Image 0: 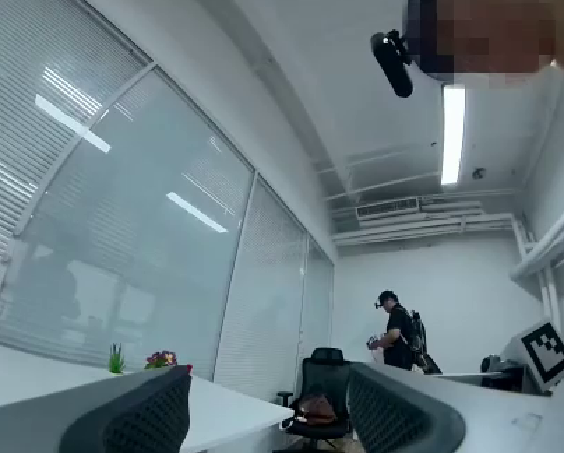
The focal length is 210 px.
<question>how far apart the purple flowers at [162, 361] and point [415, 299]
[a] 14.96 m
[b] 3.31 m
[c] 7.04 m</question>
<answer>b</answer>
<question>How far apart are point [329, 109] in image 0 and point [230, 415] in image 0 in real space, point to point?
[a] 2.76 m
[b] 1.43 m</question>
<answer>a</answer>
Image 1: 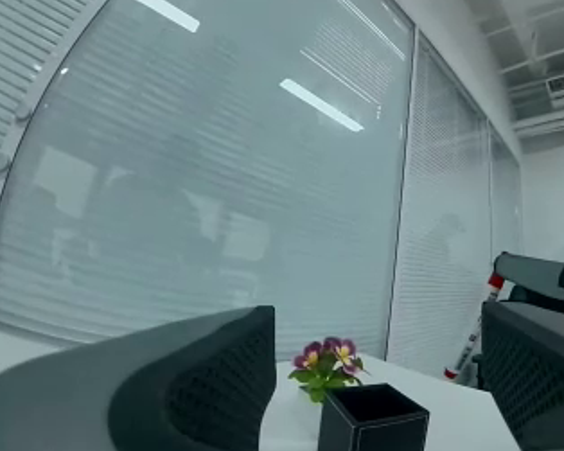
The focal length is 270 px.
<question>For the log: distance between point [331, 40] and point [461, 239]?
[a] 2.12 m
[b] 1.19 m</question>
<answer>b</answer>
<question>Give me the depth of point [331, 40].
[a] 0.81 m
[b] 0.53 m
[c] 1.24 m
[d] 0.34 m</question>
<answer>a</answer>
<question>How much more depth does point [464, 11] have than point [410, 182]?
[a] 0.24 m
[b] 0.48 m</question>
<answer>b</answer>
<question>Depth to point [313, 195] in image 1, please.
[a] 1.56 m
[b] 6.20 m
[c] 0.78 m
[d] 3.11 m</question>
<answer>c</answer>
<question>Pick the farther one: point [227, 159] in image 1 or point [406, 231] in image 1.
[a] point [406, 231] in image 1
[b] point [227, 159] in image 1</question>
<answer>a</answer>
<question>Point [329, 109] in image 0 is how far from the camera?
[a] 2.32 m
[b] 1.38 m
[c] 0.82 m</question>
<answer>a</answer>
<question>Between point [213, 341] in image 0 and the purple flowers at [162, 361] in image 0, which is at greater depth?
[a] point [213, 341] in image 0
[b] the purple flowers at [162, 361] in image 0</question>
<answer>a</answer>
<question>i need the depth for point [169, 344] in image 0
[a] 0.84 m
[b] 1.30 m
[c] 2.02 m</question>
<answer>a</answer>
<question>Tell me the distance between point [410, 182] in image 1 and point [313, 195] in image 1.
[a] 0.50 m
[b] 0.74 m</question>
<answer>a</answer>
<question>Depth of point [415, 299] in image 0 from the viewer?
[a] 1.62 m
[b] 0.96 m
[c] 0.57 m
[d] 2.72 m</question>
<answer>d</answer>
